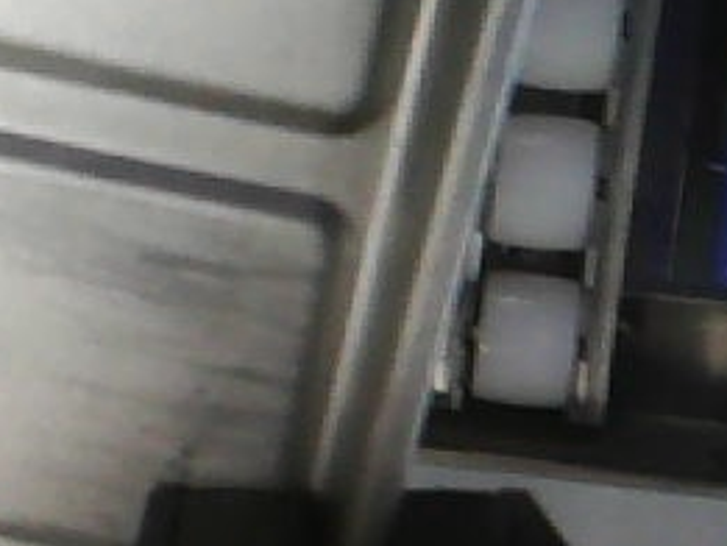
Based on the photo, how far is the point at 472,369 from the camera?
0.973 feet

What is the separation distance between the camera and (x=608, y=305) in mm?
294

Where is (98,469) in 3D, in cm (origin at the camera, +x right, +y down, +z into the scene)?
(-2.5, 1.8, 12.9)

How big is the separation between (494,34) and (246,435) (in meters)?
0.042

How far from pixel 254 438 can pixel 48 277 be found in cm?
2.4

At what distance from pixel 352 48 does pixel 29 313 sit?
38 millimetres

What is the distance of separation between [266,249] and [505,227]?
0.175m

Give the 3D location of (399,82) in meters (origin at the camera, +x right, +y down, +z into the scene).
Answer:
(0.003, -0.016, 0.118)

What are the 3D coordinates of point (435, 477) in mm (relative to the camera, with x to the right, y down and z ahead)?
(15, 43, 296)

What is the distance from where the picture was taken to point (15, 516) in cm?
13.0

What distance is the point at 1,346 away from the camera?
12.6 cm

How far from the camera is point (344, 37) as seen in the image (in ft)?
0.387

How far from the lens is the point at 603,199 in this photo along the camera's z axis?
294 mm

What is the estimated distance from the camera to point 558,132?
0.291 meters

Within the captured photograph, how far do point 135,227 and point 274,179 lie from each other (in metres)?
0.013

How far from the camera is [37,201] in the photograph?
12.3 cm

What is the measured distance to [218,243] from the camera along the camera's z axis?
0.403 ft

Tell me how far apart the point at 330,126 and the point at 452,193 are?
1.2 cm
